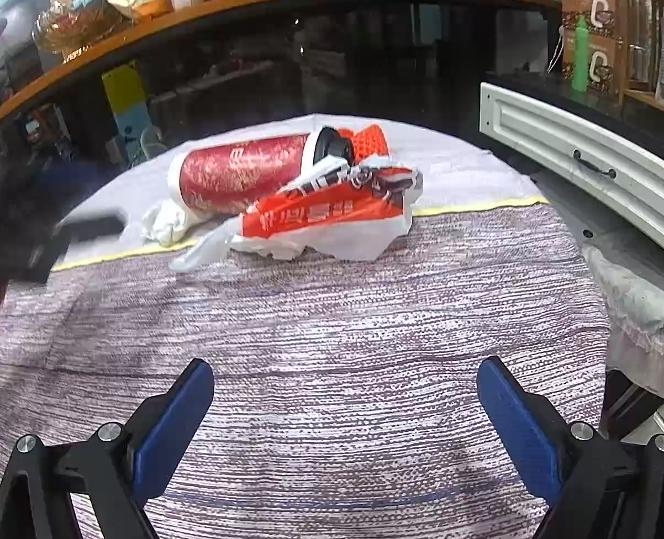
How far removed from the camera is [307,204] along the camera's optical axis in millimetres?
225

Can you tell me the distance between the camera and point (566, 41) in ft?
1.997

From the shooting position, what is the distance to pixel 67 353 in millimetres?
238

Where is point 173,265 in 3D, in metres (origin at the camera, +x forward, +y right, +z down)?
(0.302, -0.152, -0.003)

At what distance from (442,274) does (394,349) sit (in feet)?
0.249

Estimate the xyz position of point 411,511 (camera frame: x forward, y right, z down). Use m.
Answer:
(0.130, 0.037, 0.116)

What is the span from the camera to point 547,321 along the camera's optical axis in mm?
195

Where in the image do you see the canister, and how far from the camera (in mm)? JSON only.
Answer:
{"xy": [239, 174], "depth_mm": 283}

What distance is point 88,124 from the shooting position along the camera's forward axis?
2.586 feet

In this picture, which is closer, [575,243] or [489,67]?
[575,243]

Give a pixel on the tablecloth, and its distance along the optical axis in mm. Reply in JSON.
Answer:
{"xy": [344, 350], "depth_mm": 210}

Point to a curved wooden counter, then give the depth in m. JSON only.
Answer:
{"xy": [262, 2], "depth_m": 0.513}

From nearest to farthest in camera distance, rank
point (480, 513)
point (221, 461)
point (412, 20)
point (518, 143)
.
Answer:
point (480, 513) < point (221, 461) < point (518, 143) < point (412, 20)

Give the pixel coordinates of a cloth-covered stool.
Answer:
(643, 311)

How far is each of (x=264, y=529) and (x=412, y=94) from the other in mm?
1702

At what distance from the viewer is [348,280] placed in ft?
0.845

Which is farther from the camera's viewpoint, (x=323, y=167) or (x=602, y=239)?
(x=602, y=239)

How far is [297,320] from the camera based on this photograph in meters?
0.235

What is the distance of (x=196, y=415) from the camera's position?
9.7 cm

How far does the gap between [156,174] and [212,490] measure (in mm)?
528

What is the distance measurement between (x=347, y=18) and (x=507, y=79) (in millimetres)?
1391
